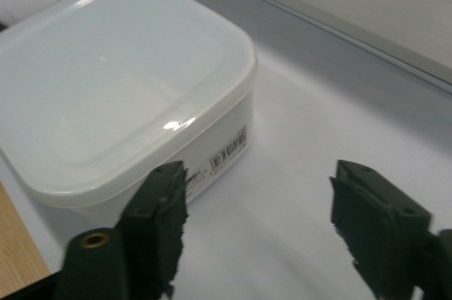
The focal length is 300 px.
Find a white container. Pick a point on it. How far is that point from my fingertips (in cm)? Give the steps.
Where the fingertips would meet: pixel (258, 184), depth: about 11.2 cm
White container: pixel (109, 84), depth: about 13.9 cm
Ahead = object depth - fingertip depth = 13.9 - 11.2 = 2.7 cm
Right of the fingertips: about -6.7 cm
Down from the fingertips: about -4.5 cm
Total distance = sqrt(ahead^2 + right^2 + down^2) = sqrt(2.7^2 + (-6.7)^2 + (-4.5)^2) = 8.5 cm
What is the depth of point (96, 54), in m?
0.148
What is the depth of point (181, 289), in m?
0.148
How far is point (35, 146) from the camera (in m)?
0.123
